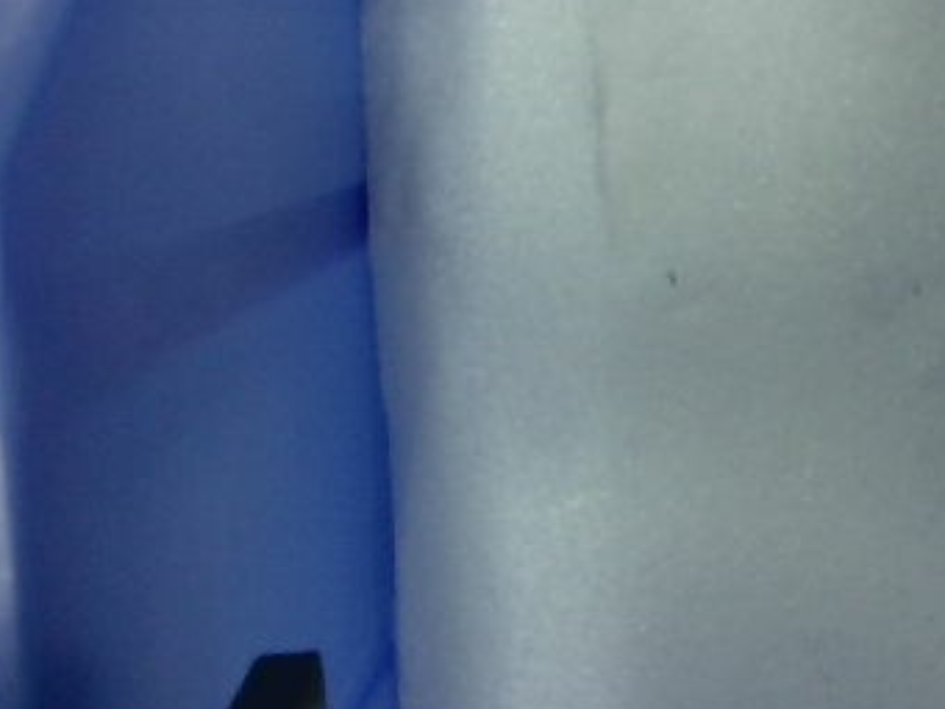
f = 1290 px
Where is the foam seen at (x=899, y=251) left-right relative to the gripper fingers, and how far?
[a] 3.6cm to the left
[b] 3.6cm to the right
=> [b]
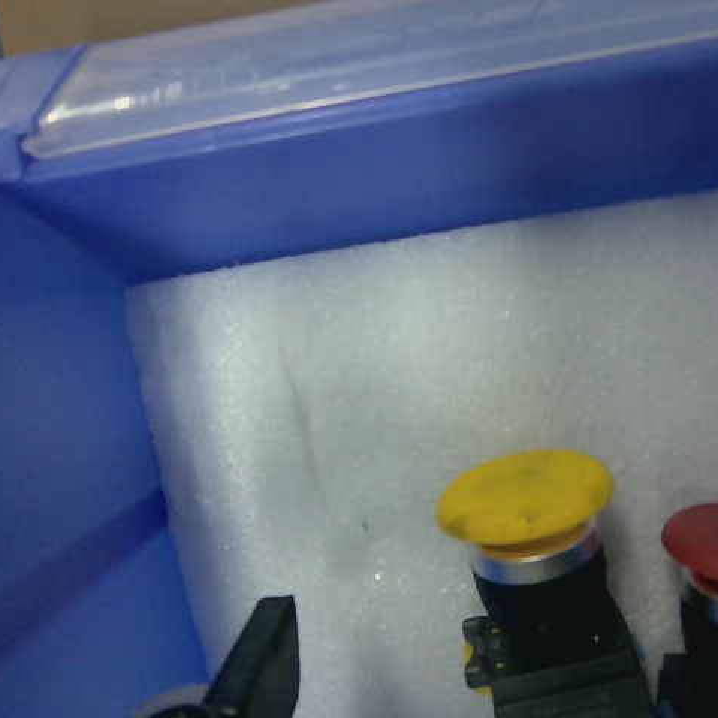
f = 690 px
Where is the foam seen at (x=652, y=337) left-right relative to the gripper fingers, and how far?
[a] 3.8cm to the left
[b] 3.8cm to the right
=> [b]
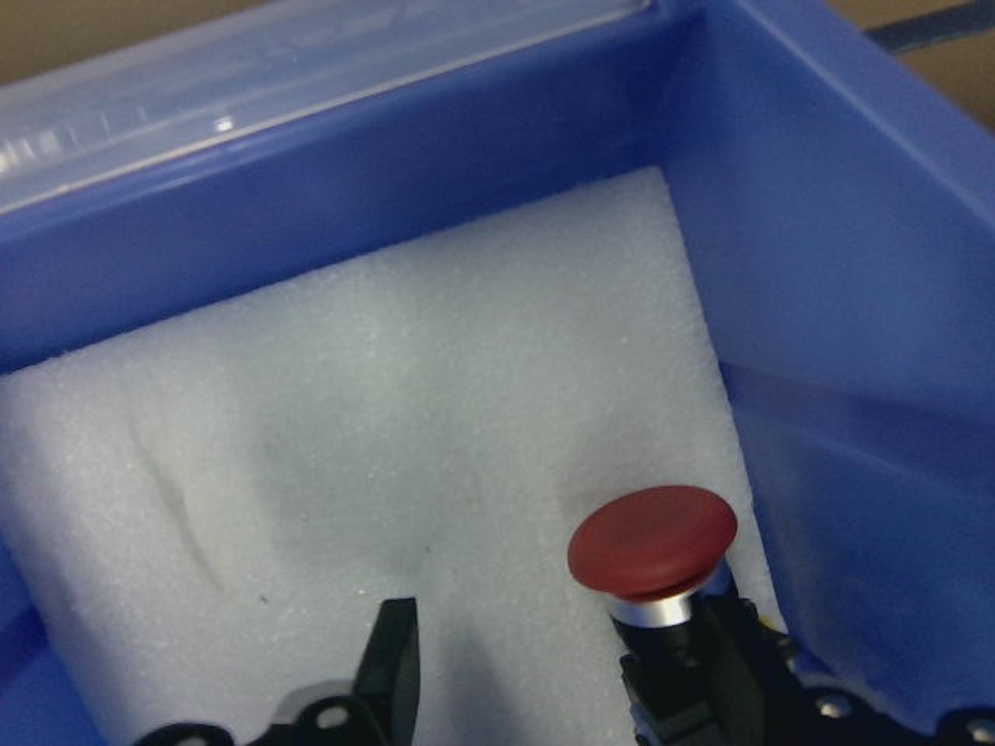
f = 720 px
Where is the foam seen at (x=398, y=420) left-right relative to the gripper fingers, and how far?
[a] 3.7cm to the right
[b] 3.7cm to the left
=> [b]
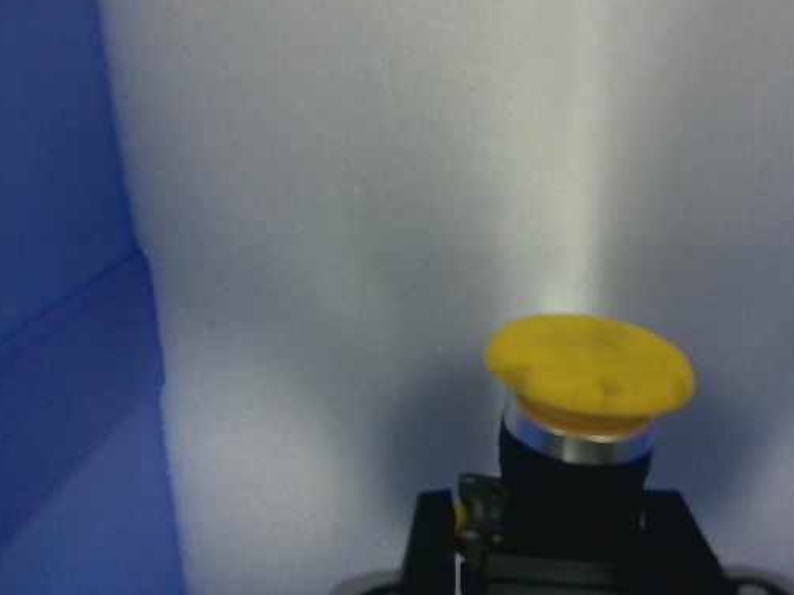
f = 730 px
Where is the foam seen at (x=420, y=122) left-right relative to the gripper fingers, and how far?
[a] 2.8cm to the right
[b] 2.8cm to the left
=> [b]
